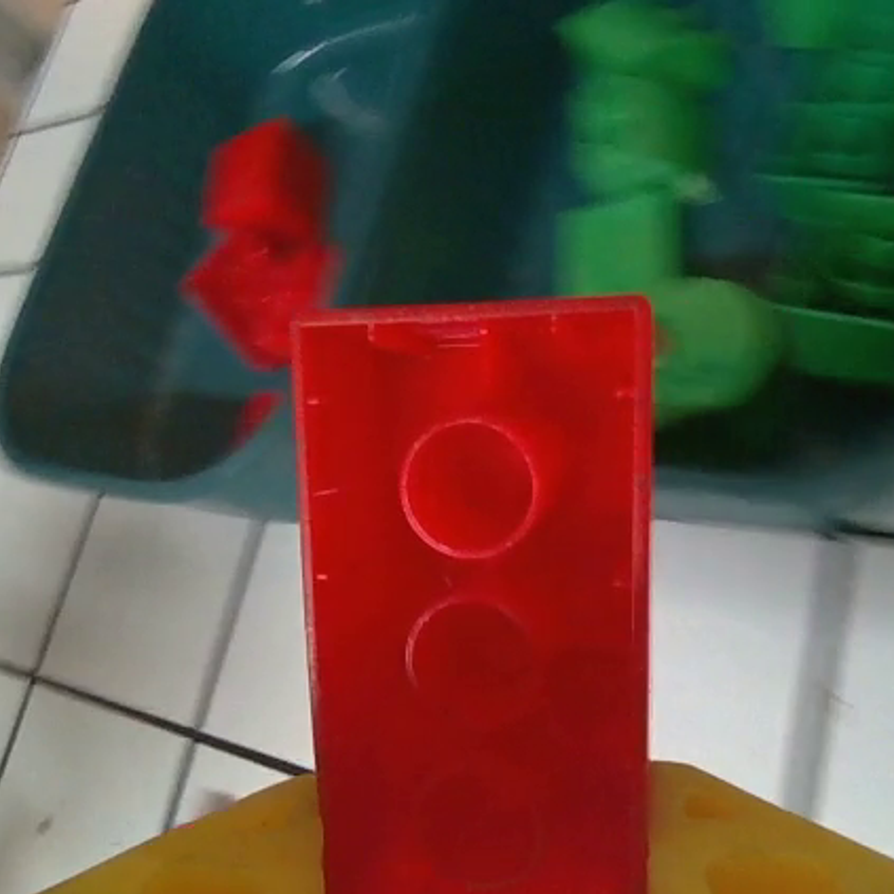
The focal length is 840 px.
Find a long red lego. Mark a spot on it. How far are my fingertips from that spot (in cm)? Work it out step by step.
Where the fingertips would meet: pixel (482, 824), depth ≈ 9.3 cm
Long red lego: pixel (476, 635), depth ≈ 6.9 cm
Ahead = object depth - fingertip depth = 6.9 - 9.3 = -2.4 cm
Right of the fingertips ≈ -0.1 cm
Down from the fingertips ≈ -2.5 cm
Total distance = √(ahead² + right² + down²) = √((-2.4)² + (-0.1)² + (-2.5)²) = 3.5 cm
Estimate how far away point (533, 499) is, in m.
0.07
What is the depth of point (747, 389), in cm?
20.5
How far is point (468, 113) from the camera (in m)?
0.26
